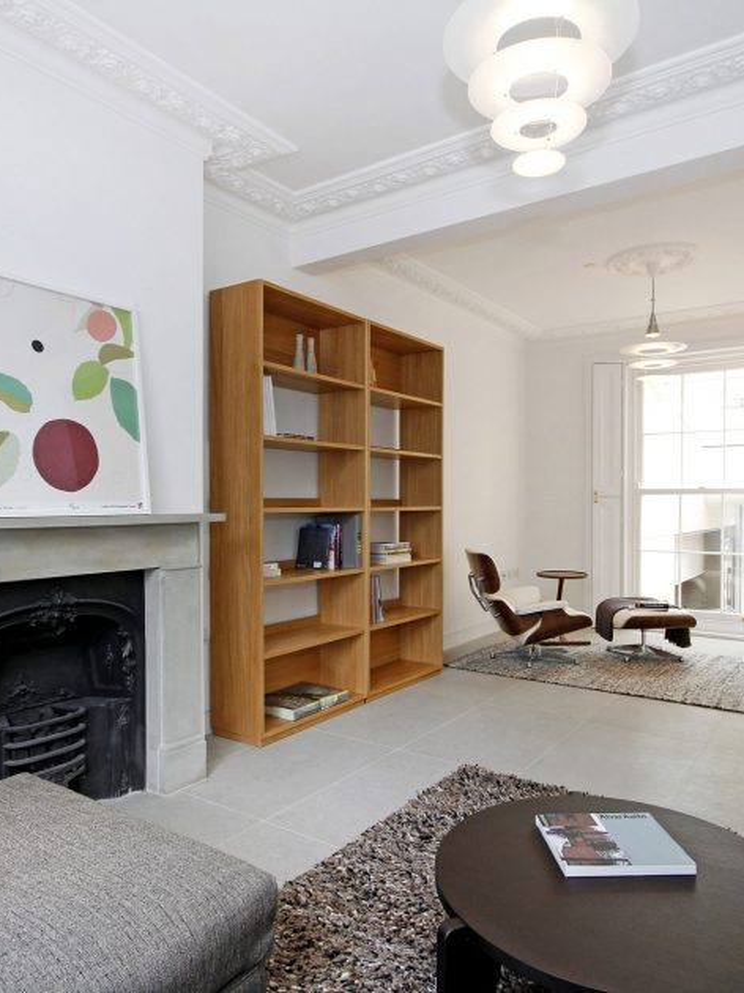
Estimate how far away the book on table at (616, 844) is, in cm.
157.1
